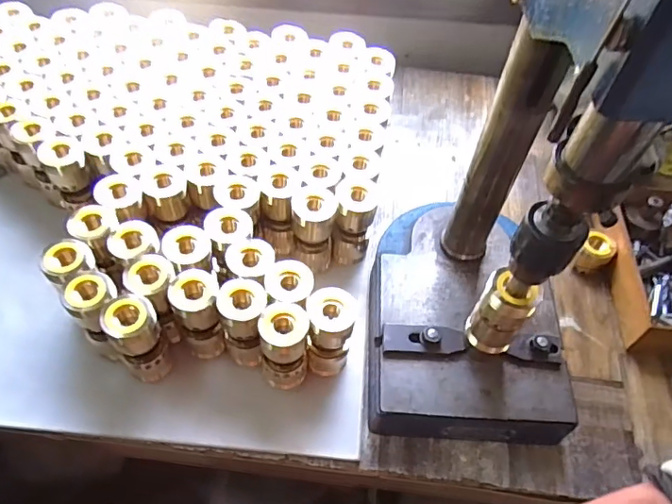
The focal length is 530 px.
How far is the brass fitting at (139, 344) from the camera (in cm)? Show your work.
Edges: (117, 298), (158, 380)
Real span ≈ 8.1 cm
Apparent span = √((158 − 117)² + (380 − 298)²) = 92 px
Depth = focal length × real span ÷ apparent span = 530 × 8.1 ÷ 92 = 46.7 cm
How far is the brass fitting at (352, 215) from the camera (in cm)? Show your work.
Edges: (358, 177), (351, 264)
Real span ≈ 9.0 cm
Apparent span = √((358 − 351)² + (264 − 177)²) = 87 px
Depth = focal length × real span ÷ apparent span = 530 × 9.0 ÷ 87 = 54.8 cm
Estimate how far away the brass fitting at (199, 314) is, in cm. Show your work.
Edges: (192, 268), (202, 359)
Real span ≈ 8.2 cm
Apparent span = √((202 − 192)² + (359 − 268)²) = 92 px
Depth = focal length × real span ÷ apparent span = 530 × 8.2 ÷ 92 = 47.2 cm
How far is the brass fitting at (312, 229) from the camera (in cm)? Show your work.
Edges: (324, 188), (314, 272)
Real span ≈ 8.6 cm
Apparent span = √((324 − 314)² + (272 − 188)²) = 85 px
Depth = focal length × real span ÷ apparent span = 530 × 8.6 ÷ 85 = 53.6 cm
